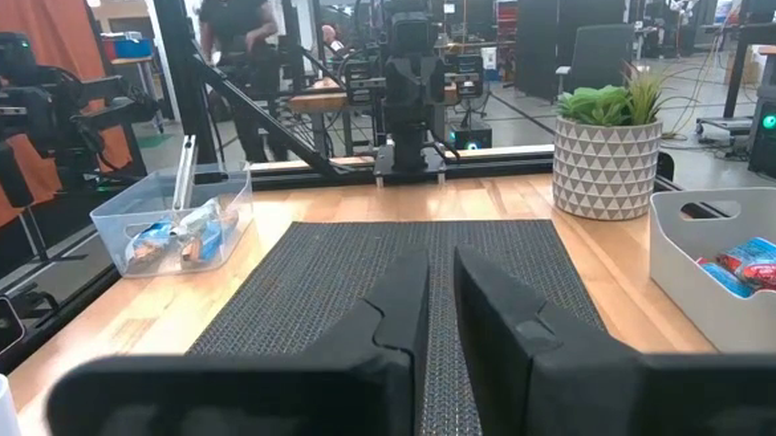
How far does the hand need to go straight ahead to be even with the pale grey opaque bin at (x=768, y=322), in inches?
roughly 5.3 in
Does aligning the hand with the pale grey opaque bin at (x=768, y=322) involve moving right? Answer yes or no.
yes
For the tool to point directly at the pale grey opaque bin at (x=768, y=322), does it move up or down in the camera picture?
down
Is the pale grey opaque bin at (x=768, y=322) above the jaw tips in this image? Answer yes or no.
no
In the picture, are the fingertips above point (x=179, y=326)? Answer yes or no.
yes
